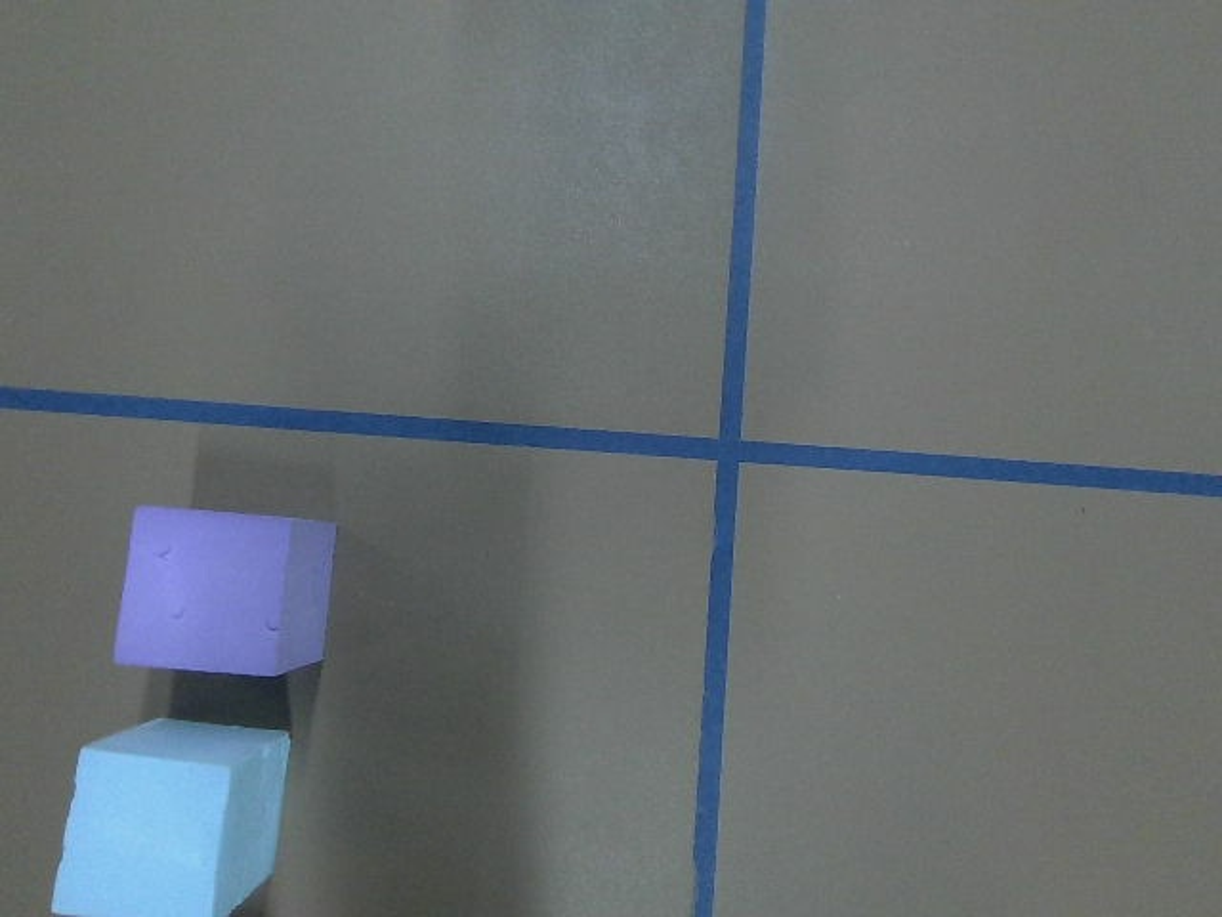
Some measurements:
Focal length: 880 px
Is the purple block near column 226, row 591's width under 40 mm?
No

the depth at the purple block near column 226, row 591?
0.334 m, roughly.

